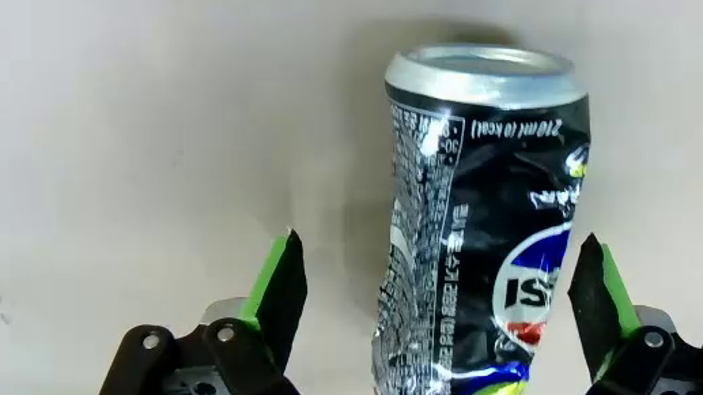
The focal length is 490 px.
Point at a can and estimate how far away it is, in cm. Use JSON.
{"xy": [490, 119], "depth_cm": 10.7}
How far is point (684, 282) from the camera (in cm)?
19.2
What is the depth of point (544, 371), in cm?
19.6
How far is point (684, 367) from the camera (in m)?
0.090
